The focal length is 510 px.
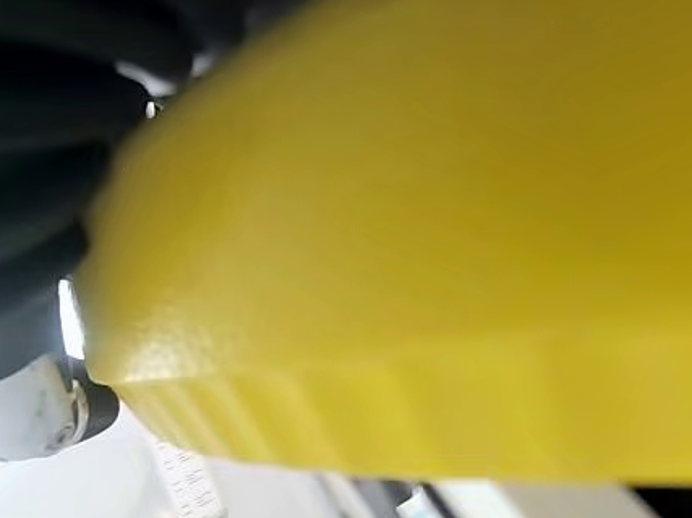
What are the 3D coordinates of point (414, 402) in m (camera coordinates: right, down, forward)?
(0.006, 0.014, 0.049)

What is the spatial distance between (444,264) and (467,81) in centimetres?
1.4

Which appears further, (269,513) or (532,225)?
(269,513)

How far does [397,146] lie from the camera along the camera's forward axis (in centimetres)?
4.6

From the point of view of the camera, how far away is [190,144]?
62 millimetres

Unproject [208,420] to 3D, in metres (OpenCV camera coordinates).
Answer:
(-0.019, 0.022, 0.066)

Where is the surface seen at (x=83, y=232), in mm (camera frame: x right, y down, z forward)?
(-36, -4, 67)

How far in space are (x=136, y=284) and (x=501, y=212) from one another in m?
0.046

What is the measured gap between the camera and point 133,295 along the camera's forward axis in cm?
6.6

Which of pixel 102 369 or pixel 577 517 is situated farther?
pixel 577 517

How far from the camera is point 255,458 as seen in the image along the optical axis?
0.222 ft

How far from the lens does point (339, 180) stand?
0.051 metres

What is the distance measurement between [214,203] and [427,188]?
1.11 inches

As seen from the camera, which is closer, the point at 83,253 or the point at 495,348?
the point at 495,348

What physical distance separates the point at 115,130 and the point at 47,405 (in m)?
0.054

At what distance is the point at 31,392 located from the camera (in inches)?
3.12

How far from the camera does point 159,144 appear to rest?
0.203 feet

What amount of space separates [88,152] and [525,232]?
5.0 centimetres

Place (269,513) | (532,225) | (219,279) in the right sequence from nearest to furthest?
1. (532,225)
2. (219,279)
3. (269,513)

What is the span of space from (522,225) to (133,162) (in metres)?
0.047

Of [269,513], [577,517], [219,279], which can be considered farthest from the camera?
[269,513]

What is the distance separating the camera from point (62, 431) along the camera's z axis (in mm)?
89

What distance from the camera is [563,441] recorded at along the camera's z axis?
0.153ft
